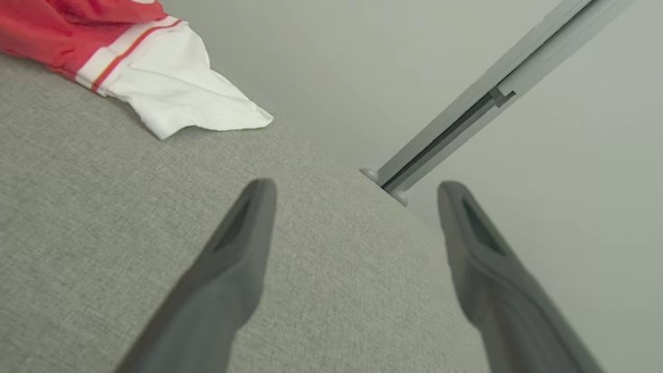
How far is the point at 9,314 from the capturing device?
0.175 meters

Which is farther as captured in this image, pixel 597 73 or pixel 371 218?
pixel 597 73

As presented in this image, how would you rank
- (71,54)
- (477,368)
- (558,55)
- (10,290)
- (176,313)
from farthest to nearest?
1. (558,55)
2. (477,368)
3. (71,54)
4. (10,290)
5. (176,313)

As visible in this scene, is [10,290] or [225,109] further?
[225,109]

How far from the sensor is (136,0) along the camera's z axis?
0.329 m

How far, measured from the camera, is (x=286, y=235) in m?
0.301

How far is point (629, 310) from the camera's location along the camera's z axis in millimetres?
884

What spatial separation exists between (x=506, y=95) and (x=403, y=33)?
20.0 centimetres

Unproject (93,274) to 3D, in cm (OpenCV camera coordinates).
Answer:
(-10.5, 3.9, 20.4)

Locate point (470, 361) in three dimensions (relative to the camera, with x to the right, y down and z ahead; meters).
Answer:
(0.110, 0.139, 0.343)

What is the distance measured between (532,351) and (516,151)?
737 mm

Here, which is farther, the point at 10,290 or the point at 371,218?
the point at 371,218

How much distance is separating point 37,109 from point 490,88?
2.029 ft

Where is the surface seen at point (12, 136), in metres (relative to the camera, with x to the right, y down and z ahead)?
(-0.155, -0.024, 0.223)

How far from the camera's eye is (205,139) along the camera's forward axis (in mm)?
316

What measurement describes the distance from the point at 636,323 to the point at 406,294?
0.846 m

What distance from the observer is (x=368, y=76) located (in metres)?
0.693

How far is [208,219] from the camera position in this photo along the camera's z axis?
0.876 feet

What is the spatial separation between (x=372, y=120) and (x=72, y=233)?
0.571 m

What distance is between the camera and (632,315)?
0.890 metres

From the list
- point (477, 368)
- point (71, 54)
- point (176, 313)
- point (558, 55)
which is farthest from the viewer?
point (558, 55)

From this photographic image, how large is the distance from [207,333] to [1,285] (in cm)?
15.2

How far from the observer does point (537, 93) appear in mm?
675
